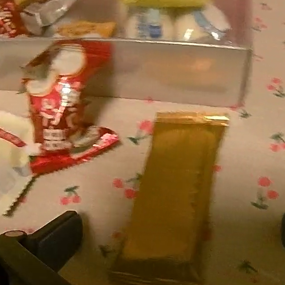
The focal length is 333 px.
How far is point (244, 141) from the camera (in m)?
0.19
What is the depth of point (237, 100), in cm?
19.8
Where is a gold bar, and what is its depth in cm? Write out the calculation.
Position in the image: (178, 183)
Edge pixels: (133, 201), (210, 211)
Apparent span = √((210 − 133)² + (211 − 201)²) = 78 px
Physical span ≈ 3.8 cm
Depth = focal length × physical span / apparent span = 333 × 3.8 / 78 = 16.2 cm
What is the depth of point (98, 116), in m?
0.20
